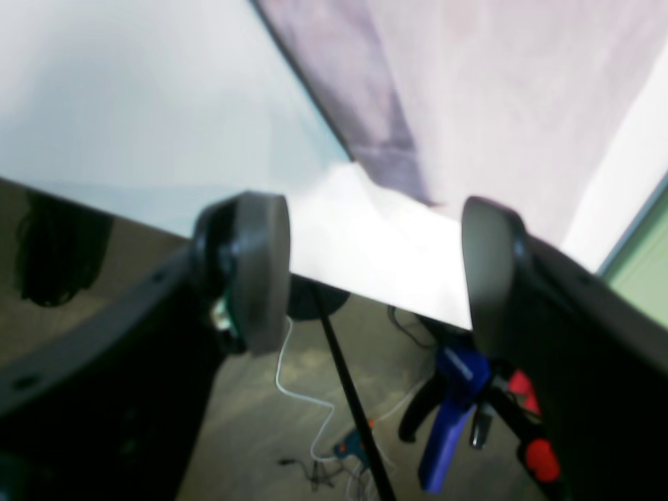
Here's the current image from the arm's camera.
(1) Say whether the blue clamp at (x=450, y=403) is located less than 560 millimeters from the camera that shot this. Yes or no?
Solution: yes
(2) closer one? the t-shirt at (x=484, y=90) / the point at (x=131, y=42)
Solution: the point at (x=131, y=42)
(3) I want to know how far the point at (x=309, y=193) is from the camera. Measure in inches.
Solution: 6.1 inches
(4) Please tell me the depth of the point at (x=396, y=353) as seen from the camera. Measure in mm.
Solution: 1137 millimeters
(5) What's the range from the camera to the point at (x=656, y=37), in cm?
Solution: 16.1 centimeters
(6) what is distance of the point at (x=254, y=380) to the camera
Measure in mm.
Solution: 1041 millimeters
